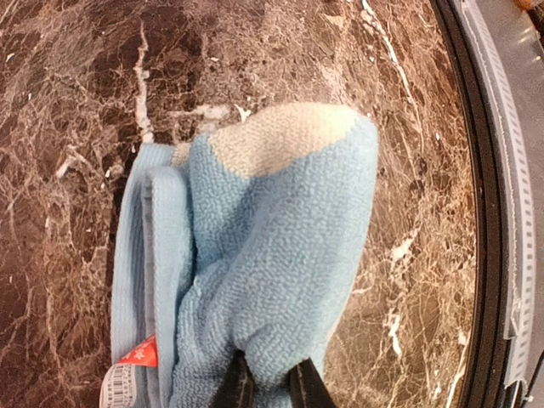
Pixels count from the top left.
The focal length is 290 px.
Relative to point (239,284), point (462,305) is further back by 85 millimeters.
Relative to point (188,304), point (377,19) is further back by 99 millimeters.
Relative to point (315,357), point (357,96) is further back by 81 millimeters.
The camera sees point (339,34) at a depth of 166 millimeters.
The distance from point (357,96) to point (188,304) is 144 millimeters.
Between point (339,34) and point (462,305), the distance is 202 millimeters.
